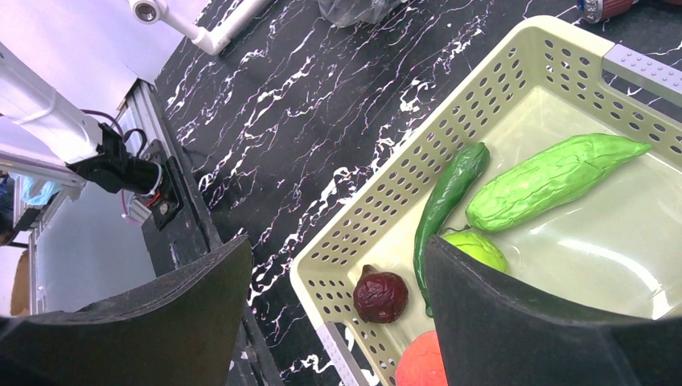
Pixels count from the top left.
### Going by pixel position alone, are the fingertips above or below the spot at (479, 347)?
Above

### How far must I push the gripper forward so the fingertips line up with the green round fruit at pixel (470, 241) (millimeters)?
61 millimeters

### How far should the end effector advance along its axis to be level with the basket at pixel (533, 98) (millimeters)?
190 millimeters

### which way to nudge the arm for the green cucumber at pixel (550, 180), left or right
Right

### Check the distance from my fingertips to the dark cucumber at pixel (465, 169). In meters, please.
0.199 meters

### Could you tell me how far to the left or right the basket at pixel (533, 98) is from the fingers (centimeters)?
Right 18.1 centimeters

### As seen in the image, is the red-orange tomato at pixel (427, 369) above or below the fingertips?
Below

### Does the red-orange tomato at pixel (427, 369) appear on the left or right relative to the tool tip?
Right

